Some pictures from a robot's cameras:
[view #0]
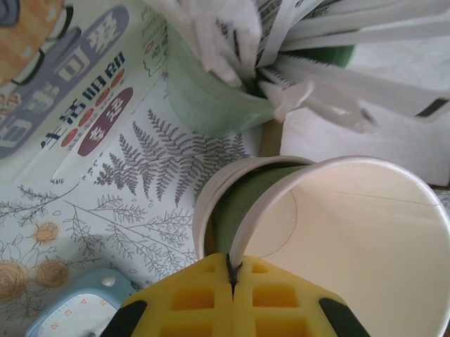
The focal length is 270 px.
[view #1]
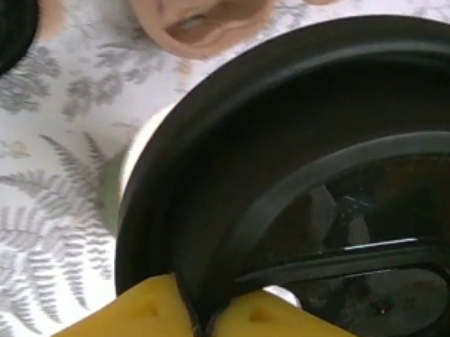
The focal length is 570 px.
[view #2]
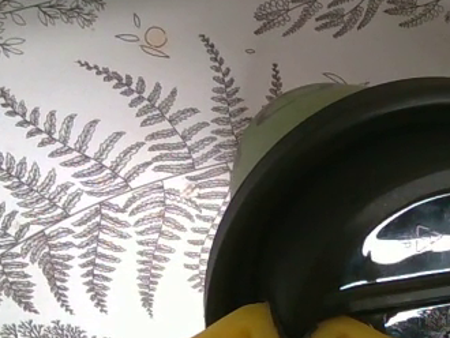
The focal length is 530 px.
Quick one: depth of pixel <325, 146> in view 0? 0.266 metres
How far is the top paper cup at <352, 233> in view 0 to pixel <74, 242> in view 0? 0.249 metres
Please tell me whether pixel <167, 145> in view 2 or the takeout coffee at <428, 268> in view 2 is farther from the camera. pixel <167, 145> in view 2
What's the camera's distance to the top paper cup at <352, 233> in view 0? 0.140 metres
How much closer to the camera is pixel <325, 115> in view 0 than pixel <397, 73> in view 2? 0.091 metres
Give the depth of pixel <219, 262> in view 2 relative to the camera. 0.100 metres
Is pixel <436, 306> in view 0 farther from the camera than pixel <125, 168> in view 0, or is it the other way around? pixel <125, 168> in view 0
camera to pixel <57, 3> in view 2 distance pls 0.184 metres
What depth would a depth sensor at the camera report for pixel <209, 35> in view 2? 0.190 metres
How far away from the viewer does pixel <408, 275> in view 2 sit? 0.086 metres
